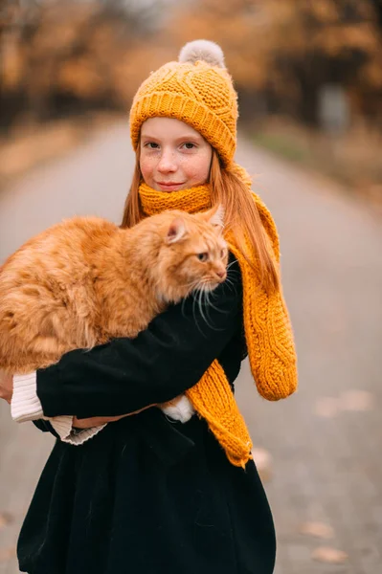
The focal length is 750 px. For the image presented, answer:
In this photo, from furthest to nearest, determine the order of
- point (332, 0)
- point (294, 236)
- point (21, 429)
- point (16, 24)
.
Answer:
point (332, 0)
point (16, 24)
point (294, 236)
point (21, 429)

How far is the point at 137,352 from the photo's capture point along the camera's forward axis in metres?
1.95

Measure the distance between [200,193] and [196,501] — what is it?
0.90 m

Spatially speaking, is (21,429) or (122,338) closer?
(122,338)

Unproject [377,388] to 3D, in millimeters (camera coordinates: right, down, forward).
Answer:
(1559, 851, 6301)

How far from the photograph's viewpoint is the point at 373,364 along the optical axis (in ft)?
22.3

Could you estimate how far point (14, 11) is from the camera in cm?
1482

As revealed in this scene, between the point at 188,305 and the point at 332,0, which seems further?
the point at 332,0

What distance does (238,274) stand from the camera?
2.16 meters

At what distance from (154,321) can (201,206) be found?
0.43 m

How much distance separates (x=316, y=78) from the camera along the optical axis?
32.3 m

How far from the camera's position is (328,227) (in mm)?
13016

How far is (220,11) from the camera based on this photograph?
37.4 m

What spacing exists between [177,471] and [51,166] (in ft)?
66.2

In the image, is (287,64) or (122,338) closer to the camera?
(122,338)

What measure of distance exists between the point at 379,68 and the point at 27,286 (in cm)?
2761

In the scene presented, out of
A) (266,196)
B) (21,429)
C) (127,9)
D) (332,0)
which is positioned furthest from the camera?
(127,9)

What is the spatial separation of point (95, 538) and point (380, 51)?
2601cm

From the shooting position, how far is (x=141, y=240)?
2.09 m

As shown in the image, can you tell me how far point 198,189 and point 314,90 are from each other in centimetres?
3212

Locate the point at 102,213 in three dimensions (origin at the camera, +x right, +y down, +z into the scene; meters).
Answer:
(-1.45, -1.20, 12.41)

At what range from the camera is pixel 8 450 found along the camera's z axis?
17.5 feet

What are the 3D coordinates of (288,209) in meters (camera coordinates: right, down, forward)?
(1.85, -1.46, 14.30)
